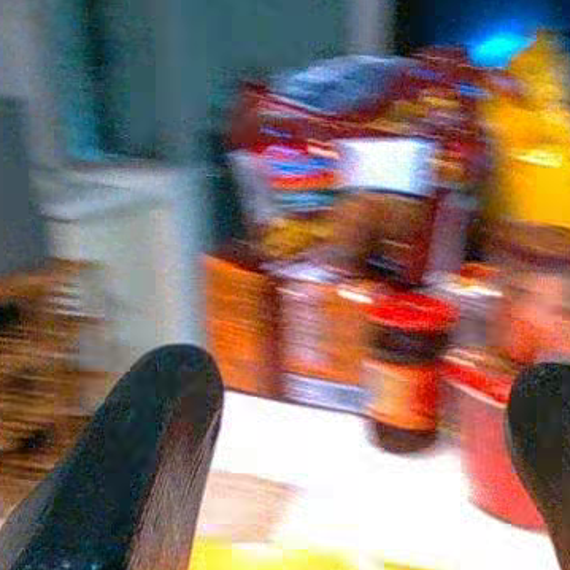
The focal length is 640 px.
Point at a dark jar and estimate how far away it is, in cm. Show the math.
Position in the image: (412, 323)
Edge pixels: (397, 452), (415, 294)
Span in the image = √((415 - 397)² + (452 - 294)²) = 159 px
Physical span ≈ 11.0 cm
Depth = focal length · physical span / span in the image = 640 · 11.0 / 159 = 44.3 cm
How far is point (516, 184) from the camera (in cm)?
42.6
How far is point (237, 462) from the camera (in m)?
0.439
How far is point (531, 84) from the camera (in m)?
0.411
